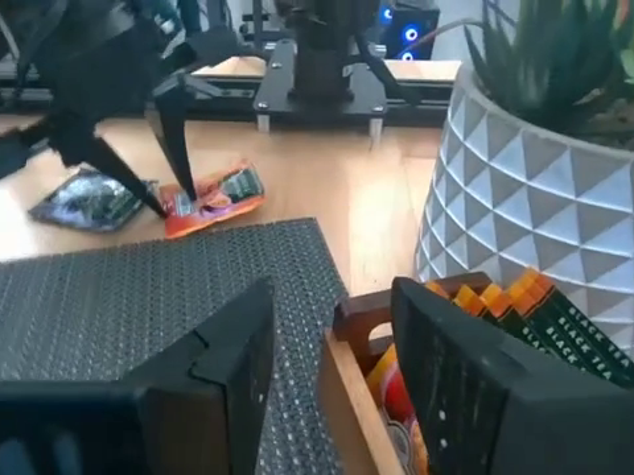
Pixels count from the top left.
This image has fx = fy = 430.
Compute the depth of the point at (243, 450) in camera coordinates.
That's 2.9 in.
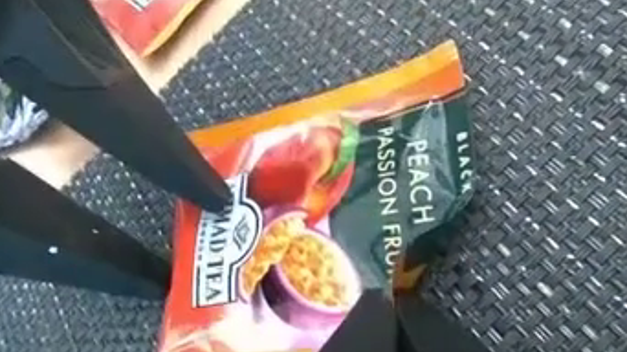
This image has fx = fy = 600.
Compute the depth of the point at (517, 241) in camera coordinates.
That's 4.3 in.
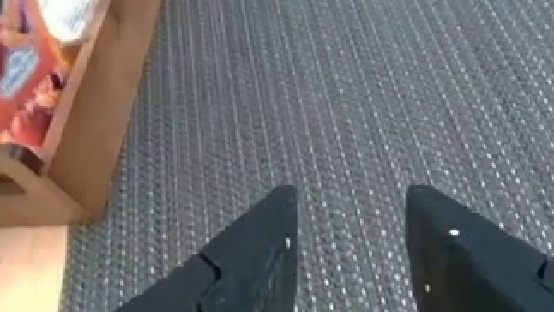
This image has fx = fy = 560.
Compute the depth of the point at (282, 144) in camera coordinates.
That's 11.5 in.
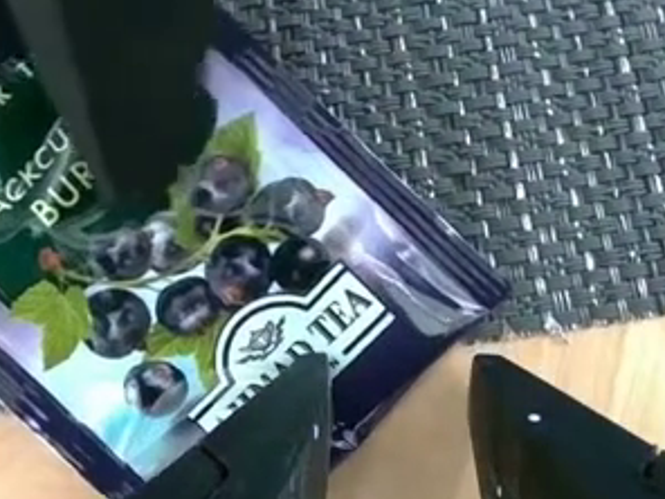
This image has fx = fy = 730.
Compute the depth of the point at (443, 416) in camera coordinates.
That's 4.2 in.
